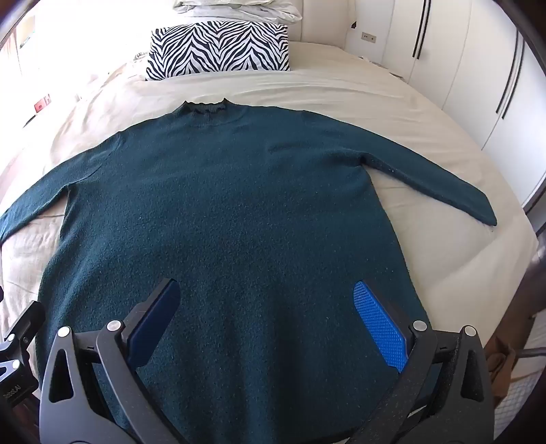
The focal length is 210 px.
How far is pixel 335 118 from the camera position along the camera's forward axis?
45.0cm

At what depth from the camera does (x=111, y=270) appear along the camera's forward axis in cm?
20.6

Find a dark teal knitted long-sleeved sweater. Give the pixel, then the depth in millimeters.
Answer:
(232, 212), 271 millimeters

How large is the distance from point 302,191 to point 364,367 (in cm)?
24.5

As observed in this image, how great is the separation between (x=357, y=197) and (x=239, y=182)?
7.10 inches

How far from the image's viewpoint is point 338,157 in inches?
13.54

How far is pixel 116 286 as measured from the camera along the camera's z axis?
0.646 ft

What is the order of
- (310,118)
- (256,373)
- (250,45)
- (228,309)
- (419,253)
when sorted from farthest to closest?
1. (250,45)
2. (310,118)
3. (419,253)
4. (228,309)
5. (256,373)

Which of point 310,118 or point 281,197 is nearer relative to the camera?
point 281,197

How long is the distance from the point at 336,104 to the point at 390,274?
18.78 inches

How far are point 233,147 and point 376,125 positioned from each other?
383 millimetres

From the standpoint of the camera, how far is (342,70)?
0.776 m

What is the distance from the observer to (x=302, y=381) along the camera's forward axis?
0.160 metres

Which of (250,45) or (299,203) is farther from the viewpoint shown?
(250,45)

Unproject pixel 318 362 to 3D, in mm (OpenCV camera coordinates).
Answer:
(51, 143, 172)

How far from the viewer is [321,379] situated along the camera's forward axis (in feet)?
0.529

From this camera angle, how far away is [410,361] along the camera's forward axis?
45mm

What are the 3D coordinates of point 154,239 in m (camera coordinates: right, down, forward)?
(-0.145, 0.023, 0.238)
